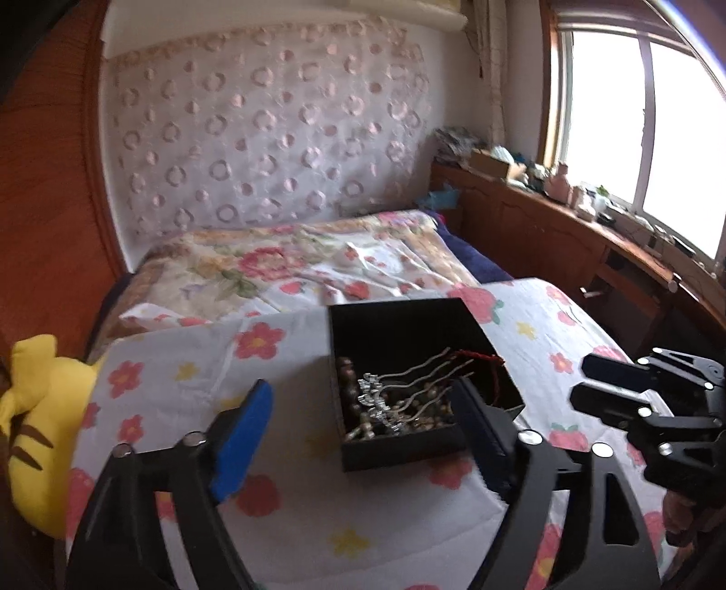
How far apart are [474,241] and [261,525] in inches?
75.94

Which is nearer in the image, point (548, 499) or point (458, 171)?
point (548, 499)

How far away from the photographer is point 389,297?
767 mm

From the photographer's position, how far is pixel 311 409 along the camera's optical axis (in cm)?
22.1

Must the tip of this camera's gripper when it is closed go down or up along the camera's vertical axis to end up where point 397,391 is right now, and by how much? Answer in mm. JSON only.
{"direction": "down", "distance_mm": 32}

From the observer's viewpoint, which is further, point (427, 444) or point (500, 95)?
point (500, 95)

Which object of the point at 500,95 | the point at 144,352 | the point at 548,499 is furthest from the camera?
the point at 500,95

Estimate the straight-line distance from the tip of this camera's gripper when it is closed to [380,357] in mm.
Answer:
134

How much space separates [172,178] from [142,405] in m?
1.903

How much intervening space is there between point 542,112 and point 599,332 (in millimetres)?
1868

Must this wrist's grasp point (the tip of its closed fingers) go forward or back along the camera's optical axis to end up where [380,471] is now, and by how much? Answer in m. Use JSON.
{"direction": "forward", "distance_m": 0.049}

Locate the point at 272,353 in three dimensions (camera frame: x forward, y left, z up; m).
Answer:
(0.271, 0.091, -0.045)

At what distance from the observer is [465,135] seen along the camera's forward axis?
1807mm

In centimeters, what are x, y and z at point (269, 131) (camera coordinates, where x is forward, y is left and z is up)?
(149.9, 61.4, 116.8)

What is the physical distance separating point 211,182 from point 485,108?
2086mm

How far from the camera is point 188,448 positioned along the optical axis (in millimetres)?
60

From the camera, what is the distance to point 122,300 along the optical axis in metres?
0.684

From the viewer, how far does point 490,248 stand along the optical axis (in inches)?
64.68

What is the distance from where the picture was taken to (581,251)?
1.008 metres

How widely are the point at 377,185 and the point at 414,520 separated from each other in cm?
209.2

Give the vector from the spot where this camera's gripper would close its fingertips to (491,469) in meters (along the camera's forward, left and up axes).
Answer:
(-0.063, -0.039, -0.014)

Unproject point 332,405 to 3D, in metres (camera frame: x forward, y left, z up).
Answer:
(0.225, 0.025, -0.082)

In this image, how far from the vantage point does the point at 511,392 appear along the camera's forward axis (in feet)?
0.576

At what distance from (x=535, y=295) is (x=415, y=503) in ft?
1.153

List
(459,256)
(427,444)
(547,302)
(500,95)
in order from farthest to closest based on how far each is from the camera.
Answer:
(500,95), (459,256), (547,302), (427,444)

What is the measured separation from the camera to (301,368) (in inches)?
10.11

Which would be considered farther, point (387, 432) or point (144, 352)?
point (144, 352)
